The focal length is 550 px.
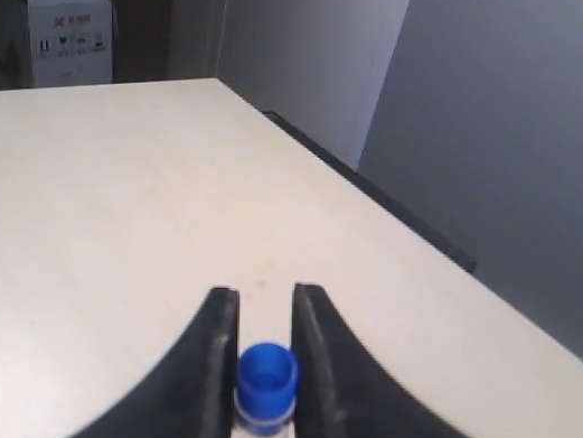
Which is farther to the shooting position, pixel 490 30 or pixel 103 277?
pixel 490 30

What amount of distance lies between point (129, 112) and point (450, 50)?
19.99 inches

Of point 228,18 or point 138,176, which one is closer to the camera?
point 138,176

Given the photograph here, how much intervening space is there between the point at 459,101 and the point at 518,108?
0.337 feet

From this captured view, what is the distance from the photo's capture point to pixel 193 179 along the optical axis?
1.887 ft

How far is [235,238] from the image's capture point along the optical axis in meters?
0.51

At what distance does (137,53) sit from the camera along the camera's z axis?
65.68 inches

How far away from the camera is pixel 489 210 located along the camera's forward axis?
0.87m

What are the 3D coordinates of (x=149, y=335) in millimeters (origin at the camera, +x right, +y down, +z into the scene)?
(-101, 82, 395)

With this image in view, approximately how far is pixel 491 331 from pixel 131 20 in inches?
57.41

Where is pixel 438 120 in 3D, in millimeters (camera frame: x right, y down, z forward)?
(242, -163, 917)

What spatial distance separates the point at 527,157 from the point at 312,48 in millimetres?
530

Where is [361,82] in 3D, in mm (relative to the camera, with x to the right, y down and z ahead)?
(135, -262, 1048)

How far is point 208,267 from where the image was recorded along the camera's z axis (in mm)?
467

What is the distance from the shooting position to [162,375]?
0.08m

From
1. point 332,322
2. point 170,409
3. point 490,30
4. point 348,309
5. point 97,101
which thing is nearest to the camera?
point 170,409

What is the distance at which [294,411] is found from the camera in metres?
0.11

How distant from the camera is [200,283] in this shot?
1.472 ft

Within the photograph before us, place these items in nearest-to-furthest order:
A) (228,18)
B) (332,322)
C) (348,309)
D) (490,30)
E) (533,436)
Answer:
(332,322), (533,436), (348,309), (490,30), (228,18)

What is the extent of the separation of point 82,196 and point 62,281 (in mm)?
118

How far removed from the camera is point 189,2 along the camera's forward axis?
1.57m

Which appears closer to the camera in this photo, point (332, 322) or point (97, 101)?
point (332, 322)

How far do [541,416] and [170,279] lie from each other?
0.952 ft
